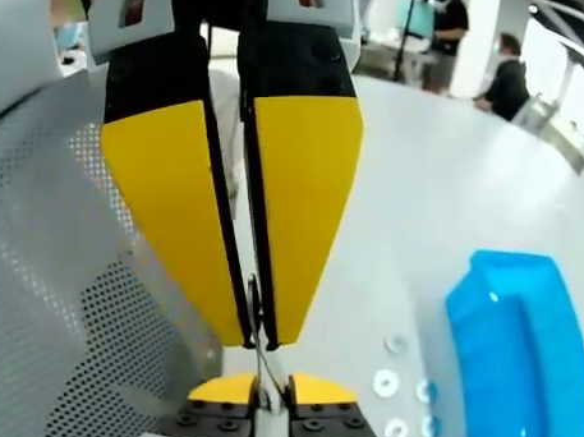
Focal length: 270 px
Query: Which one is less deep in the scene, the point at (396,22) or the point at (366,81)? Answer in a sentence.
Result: Between the point at (396,22) and the point at (366,81), the one more in the foreground is the point at (366,81).
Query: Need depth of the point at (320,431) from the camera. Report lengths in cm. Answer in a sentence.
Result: The photo places the point at (320,431) at a depth of 5.8 cm.
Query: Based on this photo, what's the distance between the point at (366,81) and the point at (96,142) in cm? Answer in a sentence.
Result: Measured in 3D, the distance from the point at (366,81) to the point at (96,142) is 61.3 cm.
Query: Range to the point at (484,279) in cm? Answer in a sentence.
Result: The estimated depth of the point at (484,279) from the camera is 13.9 cm.
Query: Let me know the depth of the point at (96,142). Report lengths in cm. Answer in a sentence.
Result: The camera sees the point at (96,142) at a depth of 13.4 cm.
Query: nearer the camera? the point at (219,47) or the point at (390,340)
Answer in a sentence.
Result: The point at (219,47) and the point at (390,340) differ in depth, and the closer of them is the point at (390,340).
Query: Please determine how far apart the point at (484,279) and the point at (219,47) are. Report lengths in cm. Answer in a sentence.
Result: The point at (219,47) lies at a distance from the point at (484,279) of about 389.6 cm.
